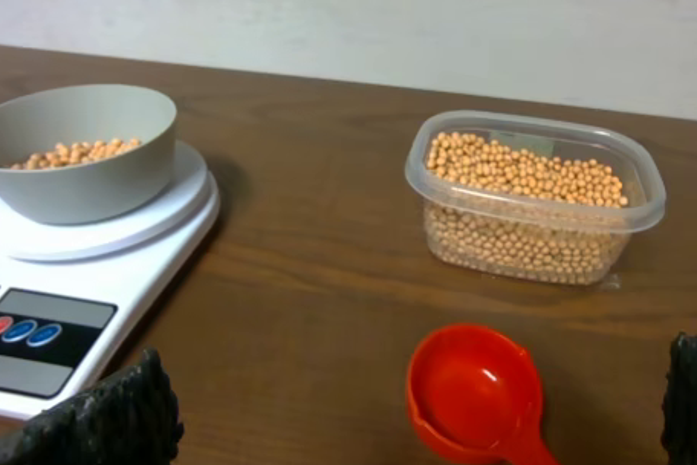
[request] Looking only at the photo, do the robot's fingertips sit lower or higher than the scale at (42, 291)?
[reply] Lower
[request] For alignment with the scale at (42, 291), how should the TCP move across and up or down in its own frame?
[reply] Left: 20.8 cm, then down: 7.9 cm
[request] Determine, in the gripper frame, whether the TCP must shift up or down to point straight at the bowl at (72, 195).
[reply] Down
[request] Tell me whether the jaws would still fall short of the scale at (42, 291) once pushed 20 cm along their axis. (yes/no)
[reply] No
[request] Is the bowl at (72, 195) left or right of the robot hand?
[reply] Left
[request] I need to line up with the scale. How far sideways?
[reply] Left: 20.8 cm
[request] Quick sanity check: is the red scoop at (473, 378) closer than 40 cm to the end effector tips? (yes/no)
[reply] Yes
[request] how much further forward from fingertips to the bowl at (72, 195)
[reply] Approximately 18.6 cm
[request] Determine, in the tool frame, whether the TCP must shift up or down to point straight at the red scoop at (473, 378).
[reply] Down
